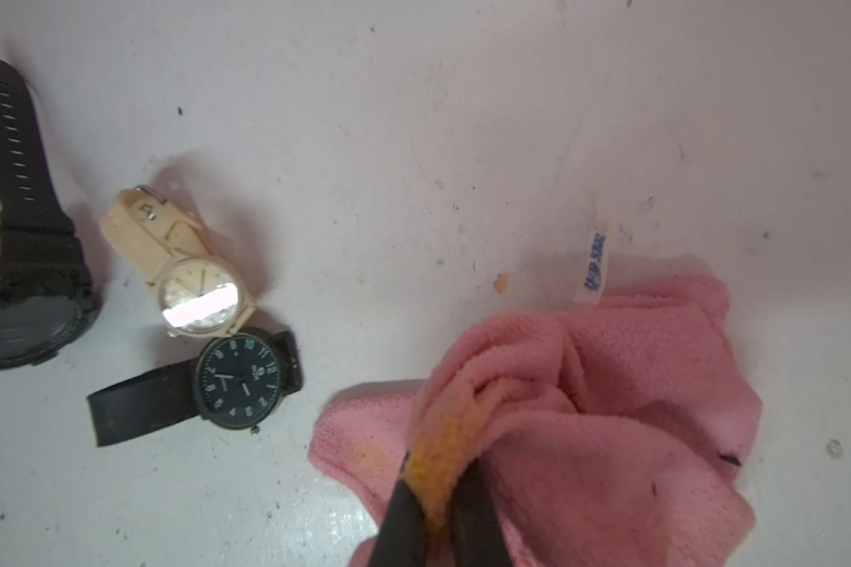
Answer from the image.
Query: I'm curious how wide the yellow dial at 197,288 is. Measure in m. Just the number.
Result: 0.032
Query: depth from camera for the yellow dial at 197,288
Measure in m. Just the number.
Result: 0.166
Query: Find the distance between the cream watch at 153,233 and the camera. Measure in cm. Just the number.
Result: 16.5
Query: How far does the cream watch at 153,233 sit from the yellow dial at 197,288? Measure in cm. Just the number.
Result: 2.7
